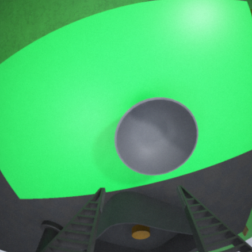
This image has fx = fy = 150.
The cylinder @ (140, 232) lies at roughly 0.34 m from the camera.
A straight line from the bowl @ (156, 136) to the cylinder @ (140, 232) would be 0.28 m long.
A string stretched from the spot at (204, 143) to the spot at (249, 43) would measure 0.23 m.
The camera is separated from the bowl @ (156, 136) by 0.27 m.
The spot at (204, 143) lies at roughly 0.28 m from the camera.
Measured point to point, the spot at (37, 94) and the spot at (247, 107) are 0.42 m apart.
